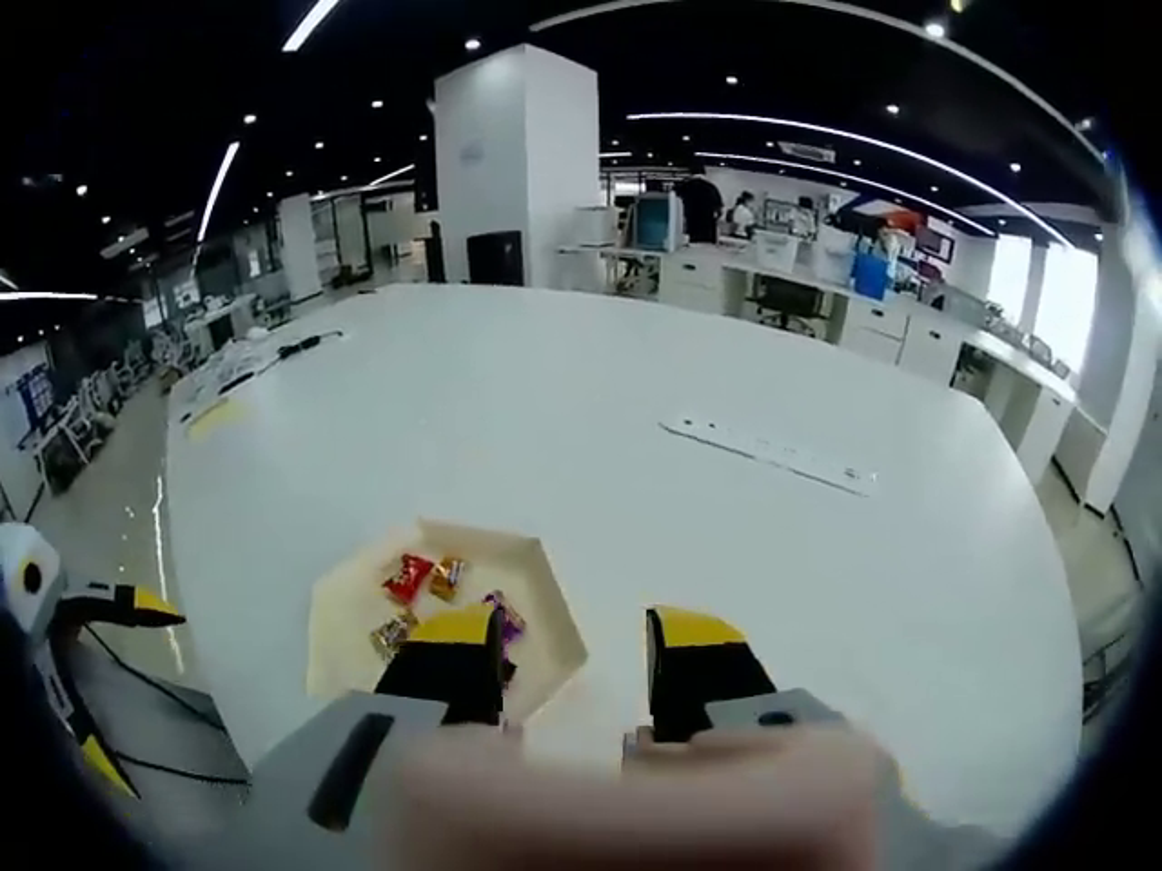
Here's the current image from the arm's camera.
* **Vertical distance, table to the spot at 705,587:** 0.0 centimeters
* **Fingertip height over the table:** 14.5 centimeters
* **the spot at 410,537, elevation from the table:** 2.5 centimeters
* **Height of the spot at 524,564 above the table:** 1.7 centimeters
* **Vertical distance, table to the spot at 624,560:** 0.0 centimeters
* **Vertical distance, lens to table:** 26.3 centimeters
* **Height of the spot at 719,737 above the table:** 17.7 centimeters
